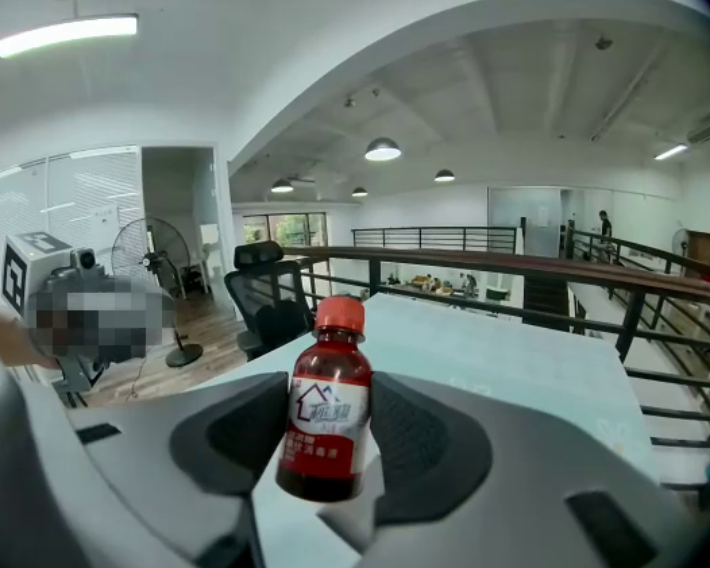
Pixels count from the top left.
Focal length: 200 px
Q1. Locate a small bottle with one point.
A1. (327,414)

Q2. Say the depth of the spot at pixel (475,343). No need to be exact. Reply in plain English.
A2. Approximately 0.6 m.

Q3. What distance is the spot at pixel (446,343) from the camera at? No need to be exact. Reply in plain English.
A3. Roughly 0.6 m from the viewpoint.

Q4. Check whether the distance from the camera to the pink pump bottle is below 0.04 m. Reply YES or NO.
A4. I can't tell, because I don't see any pink pump bottle.

